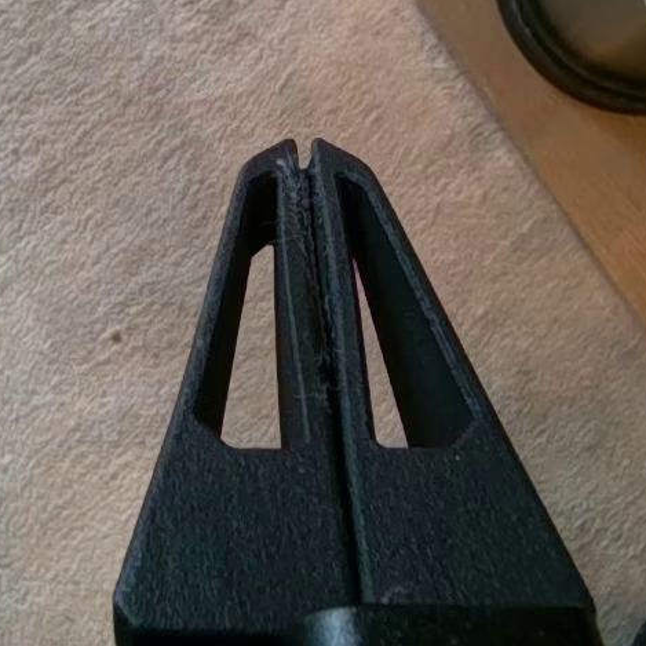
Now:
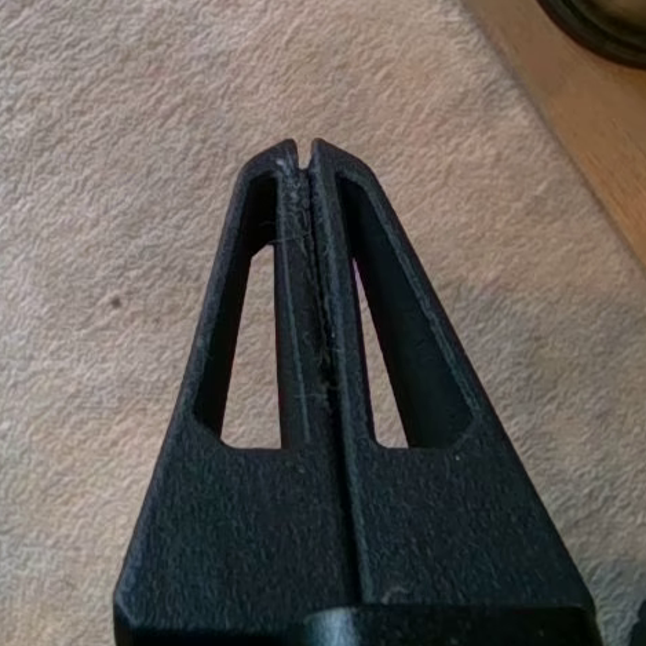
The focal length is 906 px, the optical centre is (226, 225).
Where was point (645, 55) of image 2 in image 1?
[623, 100]
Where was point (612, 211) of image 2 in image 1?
[595, 248]
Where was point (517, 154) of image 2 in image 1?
[502, 194]
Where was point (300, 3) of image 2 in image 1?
[294, 51]
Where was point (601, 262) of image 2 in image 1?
[586, 298]
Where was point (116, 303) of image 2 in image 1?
[116, 338]
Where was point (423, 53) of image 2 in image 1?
[411, 98]
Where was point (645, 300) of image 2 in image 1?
[630, 335]
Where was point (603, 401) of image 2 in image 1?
[592, 434]
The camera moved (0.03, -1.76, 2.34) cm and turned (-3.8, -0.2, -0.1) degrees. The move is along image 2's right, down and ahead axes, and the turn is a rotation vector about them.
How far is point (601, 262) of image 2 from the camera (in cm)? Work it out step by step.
Same point in image 1: (586, 298)
Lens distortion: small
With the camera's turn undone = (586, 298) rotated by (3.8, 0.2, 0.1) degrees = (588, 238)
Parallax in y = 238 - 262 = -24 px
Pixels from centre = 238 - 225 = 13 px
Depth = (focal length · move down - pixels from centre · move ahead) / parallax = (906 · (-1.76) - 13 · 2.34) / (-24) = (-1594.56 - 30.42) / (-24) = -1624.98 / (-24) = 67.7 cm
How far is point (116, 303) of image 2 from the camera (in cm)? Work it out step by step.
Same point in image 1: (116, 338)
Lens distortion: small
With the camera's turn undone = (116, 338) rotated by (3.8, 0.2, 0.1) degrees = (120, 277)
Parallax in y = 277 - 303 = -26 px
Pixels from centre = 277 - 225 = 52 px
Depth = (focal length · move down - pixels from centre · move ahead) / parallax = (906 · (-1.76) - 52 · 2.34) / (-26) = (-1594.56 - 121.68) / (-26) = -1716.24 / (-26) = 66.0 cm
